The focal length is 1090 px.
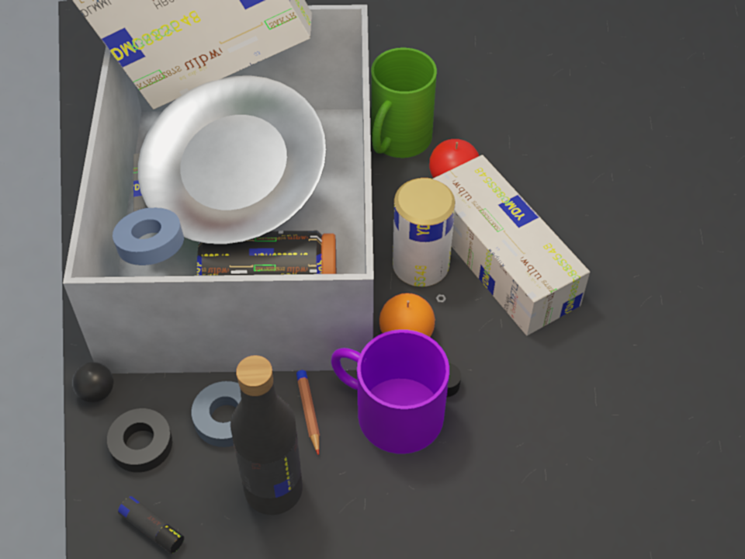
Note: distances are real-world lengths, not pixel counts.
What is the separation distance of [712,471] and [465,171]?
1.415 feet

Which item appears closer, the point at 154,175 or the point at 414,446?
the point at 414,446

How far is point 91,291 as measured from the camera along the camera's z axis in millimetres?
1071

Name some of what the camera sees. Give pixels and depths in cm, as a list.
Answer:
- can (423, 231): 117.8 cm
- mug (402, 109): 131.4 cm

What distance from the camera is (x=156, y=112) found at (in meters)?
1.424

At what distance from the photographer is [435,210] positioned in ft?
3.857

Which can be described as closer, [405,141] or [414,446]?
[414,446]

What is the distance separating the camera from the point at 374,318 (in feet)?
4.069

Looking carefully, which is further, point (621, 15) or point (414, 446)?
point (621, 15)

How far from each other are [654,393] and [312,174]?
439mm

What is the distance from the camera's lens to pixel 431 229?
1.176m

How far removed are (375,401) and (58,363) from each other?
1127mm

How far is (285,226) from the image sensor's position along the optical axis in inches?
51.73

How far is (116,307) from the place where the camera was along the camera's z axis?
1094 millimetres

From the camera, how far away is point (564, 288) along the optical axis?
1.191 metres

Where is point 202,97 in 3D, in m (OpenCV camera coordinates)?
(-0.192, -0.206, 1.238)

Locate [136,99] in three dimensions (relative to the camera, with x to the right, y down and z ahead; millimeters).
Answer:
(-300, -229, 1395)

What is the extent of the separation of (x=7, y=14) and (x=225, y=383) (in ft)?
5.763
